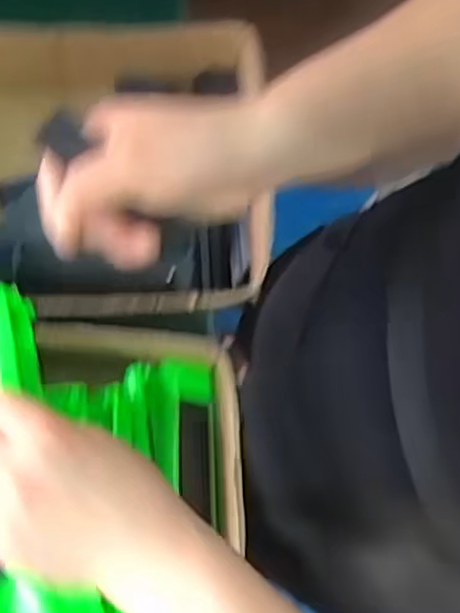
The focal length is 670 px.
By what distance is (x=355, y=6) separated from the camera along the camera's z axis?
30.81 inches

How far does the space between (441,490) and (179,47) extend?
15.28 inches

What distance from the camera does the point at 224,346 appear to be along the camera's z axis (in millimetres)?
460

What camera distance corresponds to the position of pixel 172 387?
483 millimetres

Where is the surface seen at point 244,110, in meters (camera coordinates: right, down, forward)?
(0.005, -0.089, 0.308)

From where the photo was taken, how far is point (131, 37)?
524 millimetres

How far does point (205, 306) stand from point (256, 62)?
222mm

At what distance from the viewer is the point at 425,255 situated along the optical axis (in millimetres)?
315

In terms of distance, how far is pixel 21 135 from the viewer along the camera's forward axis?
597 millimetres

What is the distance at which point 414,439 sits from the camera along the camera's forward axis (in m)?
0.318

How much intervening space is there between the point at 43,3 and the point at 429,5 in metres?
0.465

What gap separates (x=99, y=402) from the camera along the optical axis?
1.450 feet

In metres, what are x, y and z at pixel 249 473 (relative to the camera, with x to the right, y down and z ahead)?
(0.009, 0.103, 0.431)

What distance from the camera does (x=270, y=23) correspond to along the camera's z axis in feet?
2.552

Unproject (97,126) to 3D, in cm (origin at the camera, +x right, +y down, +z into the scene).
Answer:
(-6.2, -8.3, 30.3)
